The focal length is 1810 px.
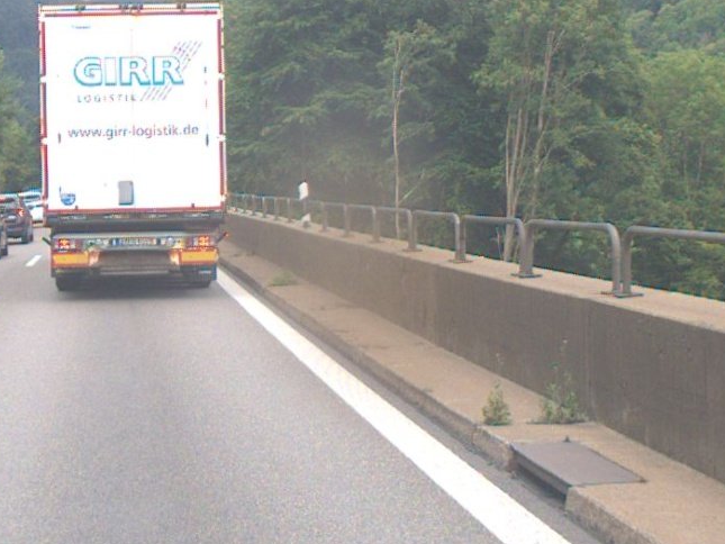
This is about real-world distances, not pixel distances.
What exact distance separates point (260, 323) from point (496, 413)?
9722 millimetres

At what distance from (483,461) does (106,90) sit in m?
14.6

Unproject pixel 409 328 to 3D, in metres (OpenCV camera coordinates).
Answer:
(0.45, 0.52, 17.74)

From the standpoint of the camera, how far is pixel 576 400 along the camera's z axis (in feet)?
36.5

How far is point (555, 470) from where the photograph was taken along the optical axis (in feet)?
31.0

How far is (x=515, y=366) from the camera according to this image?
13.3 m

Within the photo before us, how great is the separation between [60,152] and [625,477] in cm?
1603

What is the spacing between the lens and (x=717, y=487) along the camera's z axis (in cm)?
870

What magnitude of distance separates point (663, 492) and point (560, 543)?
699 millimetres

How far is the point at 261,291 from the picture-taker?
2626cm

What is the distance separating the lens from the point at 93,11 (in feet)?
79.1

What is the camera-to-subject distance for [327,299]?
72.6 ft

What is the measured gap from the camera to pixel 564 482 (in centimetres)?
932

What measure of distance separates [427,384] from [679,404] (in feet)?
12.0

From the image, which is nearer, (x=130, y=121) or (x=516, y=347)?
(x=516, y=347)

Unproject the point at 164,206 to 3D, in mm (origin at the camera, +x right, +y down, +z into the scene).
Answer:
(-2647, -842, 24282)

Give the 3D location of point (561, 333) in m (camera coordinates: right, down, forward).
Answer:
(1.27, 0.37, 11.96)

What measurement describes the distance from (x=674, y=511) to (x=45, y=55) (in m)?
17.2

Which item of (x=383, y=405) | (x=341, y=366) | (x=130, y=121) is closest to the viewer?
(x=383, y=405)

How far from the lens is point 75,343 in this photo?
707 inches

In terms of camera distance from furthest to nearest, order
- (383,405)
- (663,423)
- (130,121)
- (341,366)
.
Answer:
(130,121) > (341,366) > (383,405) > (663,423)
